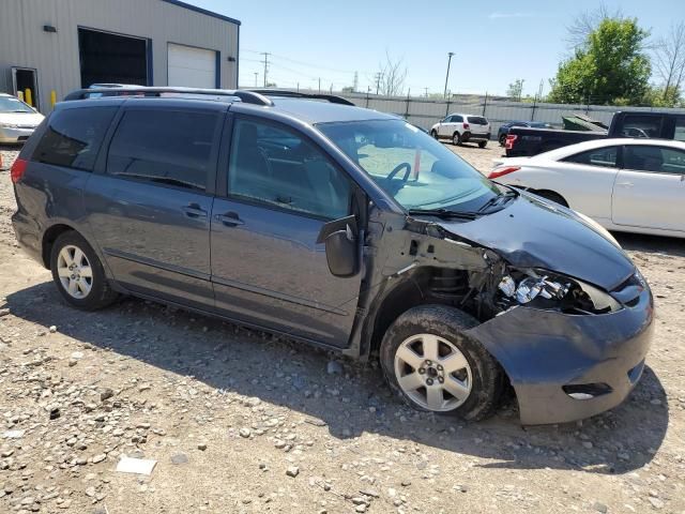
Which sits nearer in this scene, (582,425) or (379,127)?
(582,425)

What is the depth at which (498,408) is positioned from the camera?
3.23 m

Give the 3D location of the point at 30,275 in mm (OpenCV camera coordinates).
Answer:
(-3052, 183, 5293)

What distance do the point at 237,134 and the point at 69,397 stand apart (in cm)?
195

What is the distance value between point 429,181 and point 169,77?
77.3 ft

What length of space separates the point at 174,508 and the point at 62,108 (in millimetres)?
3521

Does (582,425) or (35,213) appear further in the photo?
(35,213)

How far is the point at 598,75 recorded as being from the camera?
140ft

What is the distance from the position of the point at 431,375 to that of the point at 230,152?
6.34ft

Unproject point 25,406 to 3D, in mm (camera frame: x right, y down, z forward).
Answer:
(-1858, 874, 3168)

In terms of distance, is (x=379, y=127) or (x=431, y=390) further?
(x=379, y=127)

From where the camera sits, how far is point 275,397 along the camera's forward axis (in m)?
3.34

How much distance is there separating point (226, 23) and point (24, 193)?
24.7 meters

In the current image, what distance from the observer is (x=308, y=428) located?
306 centimetres

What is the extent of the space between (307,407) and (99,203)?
7.35 ft

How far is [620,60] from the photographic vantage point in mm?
42062

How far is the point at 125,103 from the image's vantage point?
164 inches

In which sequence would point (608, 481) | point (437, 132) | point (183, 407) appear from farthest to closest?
point (437, 132), point (183, 407), point (608, 481)

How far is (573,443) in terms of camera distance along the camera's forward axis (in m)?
2.99

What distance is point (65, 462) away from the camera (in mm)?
2721

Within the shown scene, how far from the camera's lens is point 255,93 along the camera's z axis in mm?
3908

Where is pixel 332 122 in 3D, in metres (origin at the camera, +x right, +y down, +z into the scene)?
(-0.07, -0.89, 3.60)

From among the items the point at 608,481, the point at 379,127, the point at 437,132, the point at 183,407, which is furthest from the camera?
the point at 437,132
